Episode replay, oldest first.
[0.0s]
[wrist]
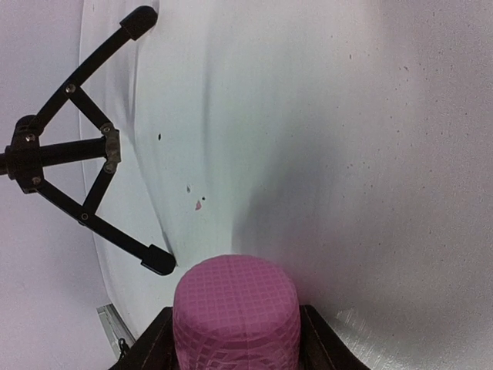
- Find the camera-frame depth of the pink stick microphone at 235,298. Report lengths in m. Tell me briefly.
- Estimated at 0.072 m.
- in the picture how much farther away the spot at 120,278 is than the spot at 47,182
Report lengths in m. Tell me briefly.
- That's about 0.189 m.
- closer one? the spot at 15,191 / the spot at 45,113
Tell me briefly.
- The spot at 45,113 sits closer.
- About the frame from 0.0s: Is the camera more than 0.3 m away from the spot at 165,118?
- no
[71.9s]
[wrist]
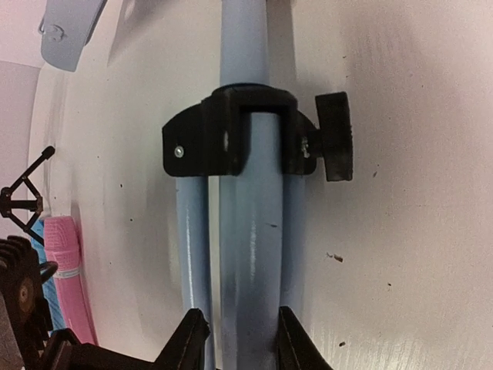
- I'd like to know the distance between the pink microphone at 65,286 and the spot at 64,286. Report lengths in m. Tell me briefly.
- roughly 0.001 m
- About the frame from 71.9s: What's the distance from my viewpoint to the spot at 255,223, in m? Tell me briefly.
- Maybe 0.078 m.
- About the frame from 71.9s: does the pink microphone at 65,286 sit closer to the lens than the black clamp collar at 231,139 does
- no
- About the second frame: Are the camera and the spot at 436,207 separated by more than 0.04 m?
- yes
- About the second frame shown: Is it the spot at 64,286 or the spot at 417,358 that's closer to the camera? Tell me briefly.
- The spot at 417,358, by the look of it.
